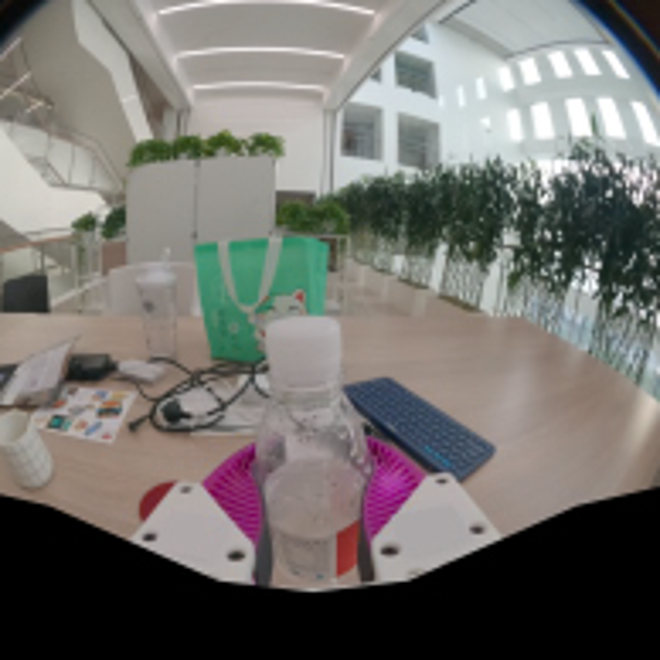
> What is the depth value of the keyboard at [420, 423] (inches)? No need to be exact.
16 inches
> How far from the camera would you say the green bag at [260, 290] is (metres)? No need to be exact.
0.53 metres
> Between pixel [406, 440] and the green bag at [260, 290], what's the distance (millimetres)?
358 millimetres
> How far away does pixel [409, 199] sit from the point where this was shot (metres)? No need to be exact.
3.35 metres
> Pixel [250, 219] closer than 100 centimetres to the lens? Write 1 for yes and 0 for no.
0
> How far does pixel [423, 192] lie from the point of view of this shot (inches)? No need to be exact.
123 inches
